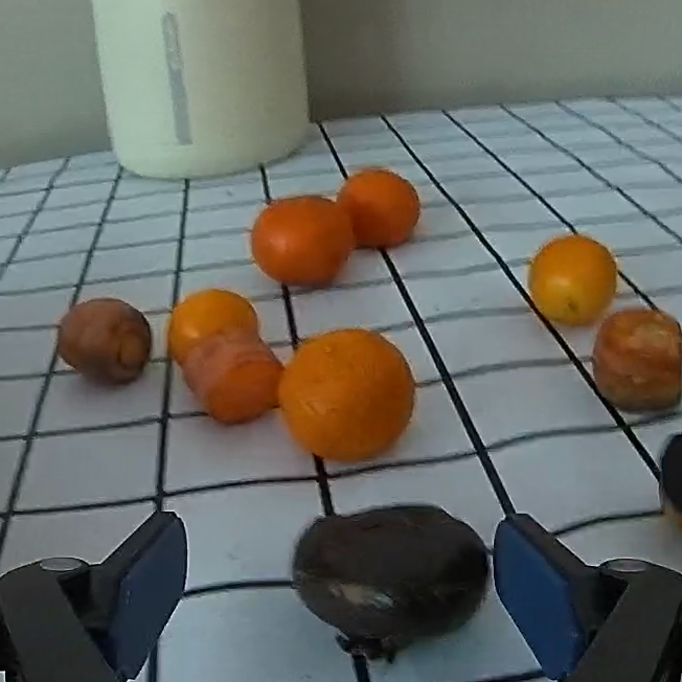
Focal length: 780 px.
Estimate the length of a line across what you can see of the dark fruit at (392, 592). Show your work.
Actual size ≈ 3.1 cm
Edges: (383, 507), (399, 650)
Apparent size = √((399 − 383)² + (650 − 507)²) = 144 px
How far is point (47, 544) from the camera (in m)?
0.201
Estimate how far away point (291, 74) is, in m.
0.473
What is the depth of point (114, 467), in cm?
23.0
